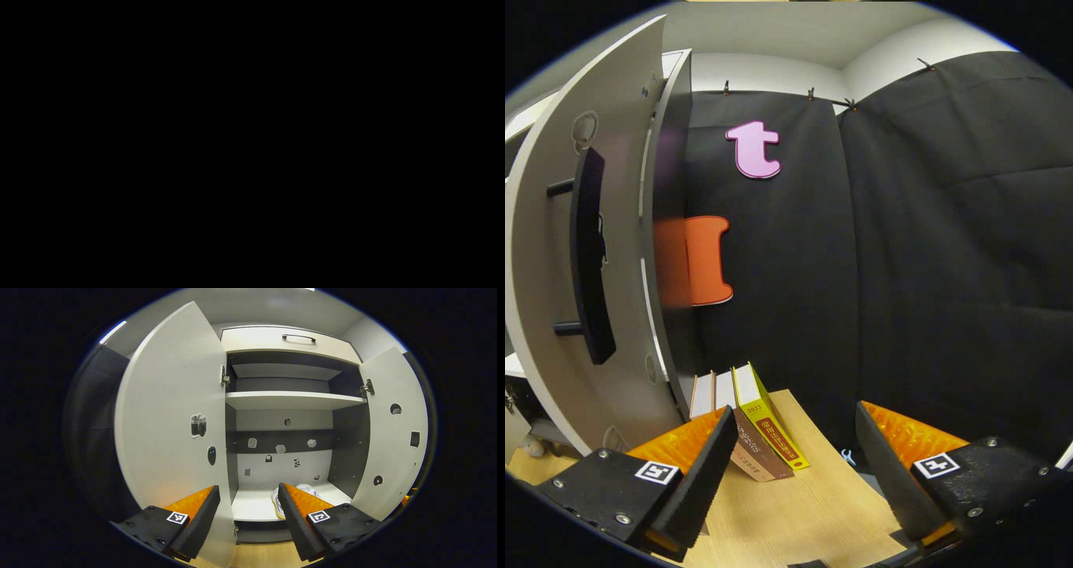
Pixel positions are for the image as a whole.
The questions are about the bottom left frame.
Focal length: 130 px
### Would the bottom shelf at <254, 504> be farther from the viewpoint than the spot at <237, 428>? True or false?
False

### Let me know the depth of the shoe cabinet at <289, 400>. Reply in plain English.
It's roughly 395 mm from the lens.

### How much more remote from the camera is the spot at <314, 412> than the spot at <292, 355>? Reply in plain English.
The spot at <314, 412> sits 212 mm further back.

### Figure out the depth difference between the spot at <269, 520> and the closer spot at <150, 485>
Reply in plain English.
The gap is 230 mm.

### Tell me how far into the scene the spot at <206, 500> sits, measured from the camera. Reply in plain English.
Roughly 101 mm.

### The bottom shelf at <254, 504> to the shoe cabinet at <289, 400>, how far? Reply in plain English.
Approximately 486 mm.

